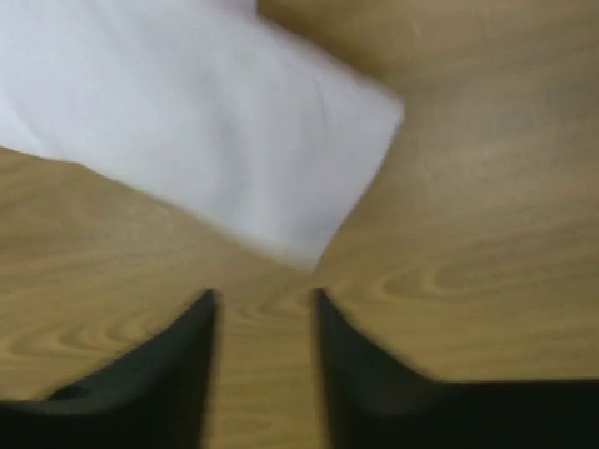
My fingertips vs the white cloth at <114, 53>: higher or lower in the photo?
Lower.
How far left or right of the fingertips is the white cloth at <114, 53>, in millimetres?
58 millimetres to the left.
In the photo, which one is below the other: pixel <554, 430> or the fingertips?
Pixel <554, 430>.
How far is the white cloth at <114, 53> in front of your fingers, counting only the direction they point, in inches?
~3.6 inches.
